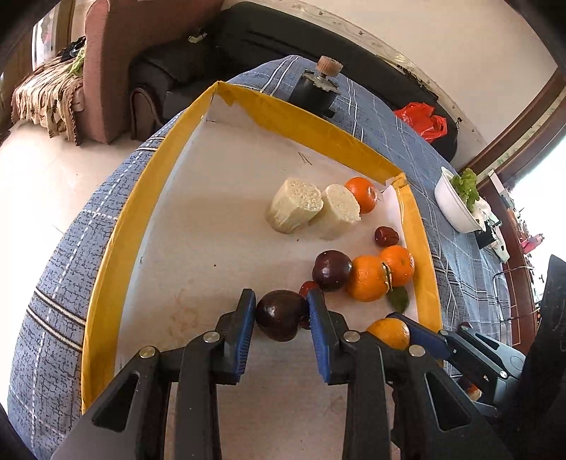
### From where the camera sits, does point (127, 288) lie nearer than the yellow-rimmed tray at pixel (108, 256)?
no

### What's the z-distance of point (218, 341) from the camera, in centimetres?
About 7.5 cm from the camera.

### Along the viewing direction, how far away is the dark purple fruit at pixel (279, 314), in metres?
Close to 0.110 m.

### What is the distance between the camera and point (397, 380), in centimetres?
It's about 6.1 cm away.

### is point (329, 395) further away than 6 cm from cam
yes

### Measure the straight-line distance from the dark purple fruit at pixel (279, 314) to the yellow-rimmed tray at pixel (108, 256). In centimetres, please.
Straight line: 8.8 cm.

